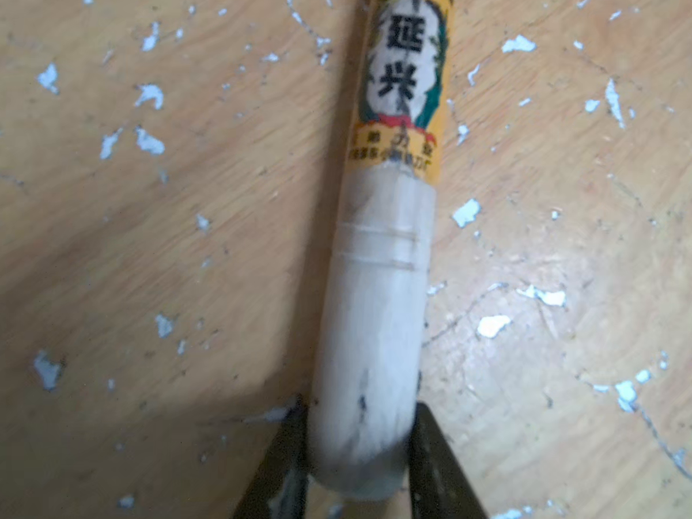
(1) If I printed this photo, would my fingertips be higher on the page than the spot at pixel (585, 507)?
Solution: Yes.
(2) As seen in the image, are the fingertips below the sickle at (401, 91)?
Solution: Yes.
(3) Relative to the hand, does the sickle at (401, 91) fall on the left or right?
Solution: Right.
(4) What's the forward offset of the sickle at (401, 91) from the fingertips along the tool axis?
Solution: 3.0 cm.
